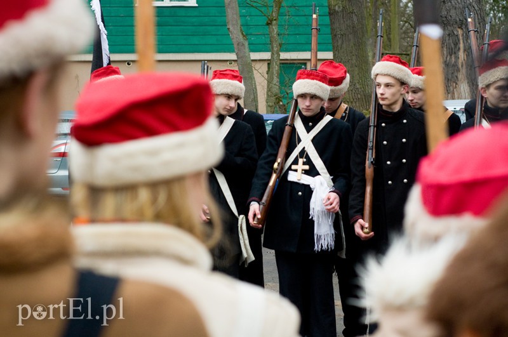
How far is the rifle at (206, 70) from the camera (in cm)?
1388.8
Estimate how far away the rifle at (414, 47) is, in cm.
1358.2
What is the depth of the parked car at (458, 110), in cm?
1607.5
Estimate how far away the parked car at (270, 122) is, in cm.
2094.4
